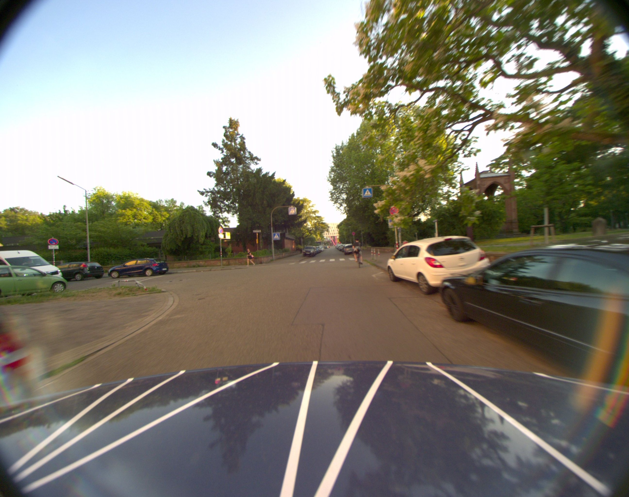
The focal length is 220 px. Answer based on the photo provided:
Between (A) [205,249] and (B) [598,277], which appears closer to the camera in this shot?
(B) [598,277]

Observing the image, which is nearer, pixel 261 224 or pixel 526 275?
pixel 526 275

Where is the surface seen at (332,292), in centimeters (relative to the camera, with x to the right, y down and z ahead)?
(58, 146, 785)

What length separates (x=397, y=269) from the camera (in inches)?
301

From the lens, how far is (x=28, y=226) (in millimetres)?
68913

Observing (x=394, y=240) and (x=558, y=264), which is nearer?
(x=558, y=264)

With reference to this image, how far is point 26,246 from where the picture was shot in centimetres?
2888

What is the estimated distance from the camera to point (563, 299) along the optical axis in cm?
212

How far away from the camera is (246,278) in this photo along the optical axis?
13.2 metres

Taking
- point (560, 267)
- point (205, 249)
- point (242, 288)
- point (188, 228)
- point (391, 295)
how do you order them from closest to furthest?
point (560, 267) → point (391, 295) → point (242, 288) → point (188, 228) → point (205, 249)

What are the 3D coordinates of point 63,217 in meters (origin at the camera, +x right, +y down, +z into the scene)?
(-61.56, -8.29, 53.94)

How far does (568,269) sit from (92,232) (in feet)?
116

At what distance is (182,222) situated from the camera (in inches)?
804

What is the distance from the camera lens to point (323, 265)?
18.4 m

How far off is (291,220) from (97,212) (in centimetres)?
5390

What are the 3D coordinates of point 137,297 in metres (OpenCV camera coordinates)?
(-7.24, 1.91, 8.98)

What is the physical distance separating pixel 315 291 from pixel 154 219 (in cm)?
6125

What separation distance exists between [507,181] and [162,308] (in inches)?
1695

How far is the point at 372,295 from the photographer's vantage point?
23.5 feet

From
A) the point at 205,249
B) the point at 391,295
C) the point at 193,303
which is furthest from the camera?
the point at 205,249

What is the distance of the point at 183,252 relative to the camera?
24129 millimetres

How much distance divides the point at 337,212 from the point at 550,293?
35.1 meters

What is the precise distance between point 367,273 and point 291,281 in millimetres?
4176
